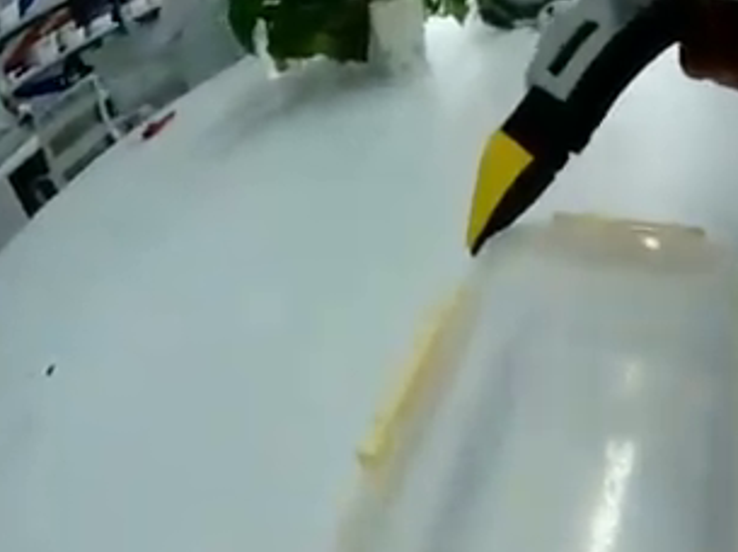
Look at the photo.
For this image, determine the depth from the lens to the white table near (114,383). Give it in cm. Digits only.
33.6

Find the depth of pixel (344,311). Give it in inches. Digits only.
12.2

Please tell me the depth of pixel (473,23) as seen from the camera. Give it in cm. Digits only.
89.2

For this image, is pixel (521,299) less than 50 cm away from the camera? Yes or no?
yes

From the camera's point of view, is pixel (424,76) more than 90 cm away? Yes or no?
no

